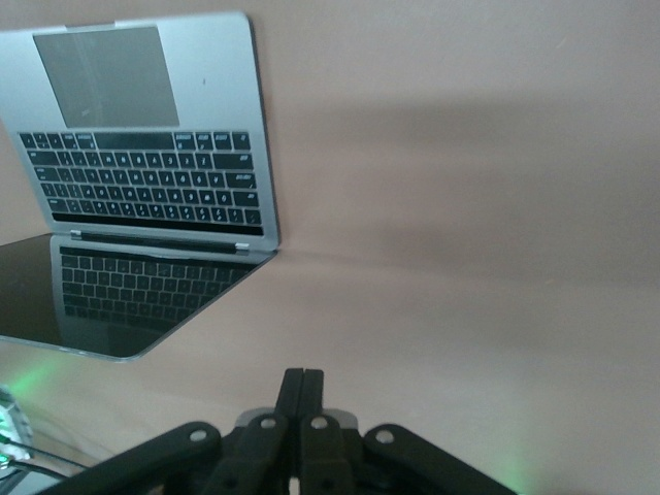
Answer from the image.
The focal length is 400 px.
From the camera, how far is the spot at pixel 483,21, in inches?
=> 10.9 in
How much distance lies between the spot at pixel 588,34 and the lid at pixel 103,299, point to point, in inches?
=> 15.4 in
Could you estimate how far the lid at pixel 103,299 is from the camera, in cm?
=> 29.8 cm
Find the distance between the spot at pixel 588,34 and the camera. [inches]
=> 10.5 in
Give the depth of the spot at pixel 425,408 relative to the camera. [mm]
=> 464 mm
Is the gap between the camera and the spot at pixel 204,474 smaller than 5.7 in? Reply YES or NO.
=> YES
